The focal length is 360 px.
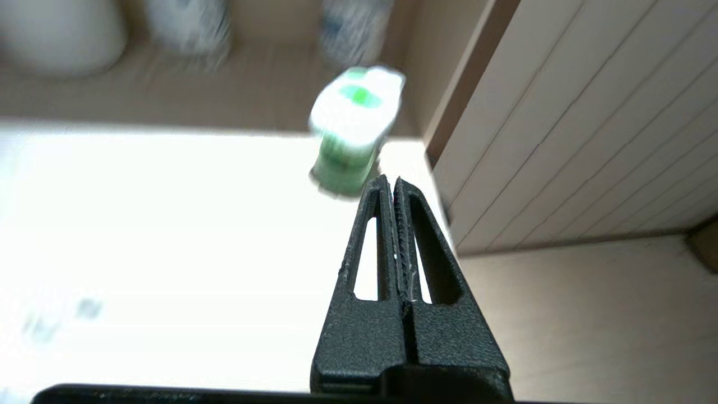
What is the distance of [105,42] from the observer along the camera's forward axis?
0.314 m

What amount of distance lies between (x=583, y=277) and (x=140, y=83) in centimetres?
138.4

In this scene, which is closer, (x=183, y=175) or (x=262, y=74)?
(x=183, y=175)

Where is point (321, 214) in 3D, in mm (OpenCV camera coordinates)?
(-29, 7, 266)

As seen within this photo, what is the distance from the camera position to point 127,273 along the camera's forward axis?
0.216m

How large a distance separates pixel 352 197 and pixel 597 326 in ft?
3.991

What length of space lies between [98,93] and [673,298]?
1.657 m

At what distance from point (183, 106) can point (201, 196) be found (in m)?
0.110

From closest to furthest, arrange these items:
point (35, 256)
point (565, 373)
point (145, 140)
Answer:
point (35, 256) → point (145, 140) → point (565, 373)

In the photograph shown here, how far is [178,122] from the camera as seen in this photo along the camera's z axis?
304 mm

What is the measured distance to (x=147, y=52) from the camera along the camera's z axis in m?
0.359

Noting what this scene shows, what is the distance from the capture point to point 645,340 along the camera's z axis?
1.124 metres

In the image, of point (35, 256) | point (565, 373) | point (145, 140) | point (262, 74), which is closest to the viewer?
point (35, 256)

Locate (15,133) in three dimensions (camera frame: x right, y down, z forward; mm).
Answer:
(-263, -54, 272)

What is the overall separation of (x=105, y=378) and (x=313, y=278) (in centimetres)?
12.0

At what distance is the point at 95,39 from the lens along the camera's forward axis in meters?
0.305

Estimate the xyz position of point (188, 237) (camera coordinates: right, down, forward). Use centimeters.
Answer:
(-11.3, 2.2, 23.7)

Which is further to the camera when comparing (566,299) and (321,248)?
(566,299)

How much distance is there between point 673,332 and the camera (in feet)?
3.788

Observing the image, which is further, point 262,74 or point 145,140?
point 262,74

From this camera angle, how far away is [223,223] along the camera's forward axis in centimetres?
24.7

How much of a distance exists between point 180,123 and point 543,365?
1145 millimetres

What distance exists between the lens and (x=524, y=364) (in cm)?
103.7
